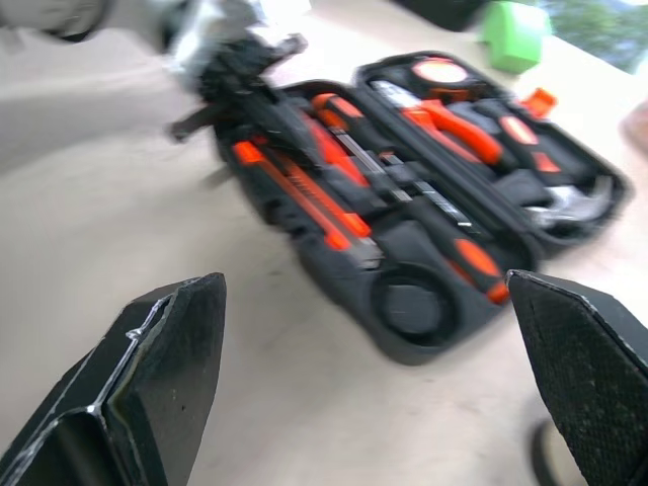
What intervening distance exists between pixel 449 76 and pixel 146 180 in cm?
29.5

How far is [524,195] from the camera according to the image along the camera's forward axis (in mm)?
312

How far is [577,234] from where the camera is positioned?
309mm

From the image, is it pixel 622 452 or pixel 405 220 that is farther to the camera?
pixel 405 220

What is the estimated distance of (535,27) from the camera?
0.449 m

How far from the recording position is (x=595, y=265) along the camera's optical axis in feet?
1.022

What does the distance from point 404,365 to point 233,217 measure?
0.501ft

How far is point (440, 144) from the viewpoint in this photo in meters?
0.331

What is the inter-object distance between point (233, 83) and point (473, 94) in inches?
9.74

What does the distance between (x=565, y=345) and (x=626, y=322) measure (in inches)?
0.48

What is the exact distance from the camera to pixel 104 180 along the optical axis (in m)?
0.290

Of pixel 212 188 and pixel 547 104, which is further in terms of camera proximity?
pixel 547 104

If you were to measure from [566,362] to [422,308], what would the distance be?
0.172 metres

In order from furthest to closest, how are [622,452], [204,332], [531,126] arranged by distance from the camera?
[531,126] → [204,332] → [622,452]

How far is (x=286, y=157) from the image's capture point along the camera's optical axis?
28.6cm

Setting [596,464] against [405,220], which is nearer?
[596,464]

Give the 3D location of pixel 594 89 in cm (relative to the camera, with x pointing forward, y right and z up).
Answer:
(48.1, 33.8, 18.9)

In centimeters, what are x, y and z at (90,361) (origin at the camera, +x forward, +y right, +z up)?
(6.0, -3.4, -1.8)

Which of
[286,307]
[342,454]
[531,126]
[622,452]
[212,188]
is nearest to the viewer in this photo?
[622,452]

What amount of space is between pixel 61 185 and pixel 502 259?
1.046ft

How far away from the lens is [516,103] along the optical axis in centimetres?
38.9

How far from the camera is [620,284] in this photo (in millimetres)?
305

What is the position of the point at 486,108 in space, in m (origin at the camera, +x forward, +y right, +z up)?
(0.375, 0.159, 0.128)
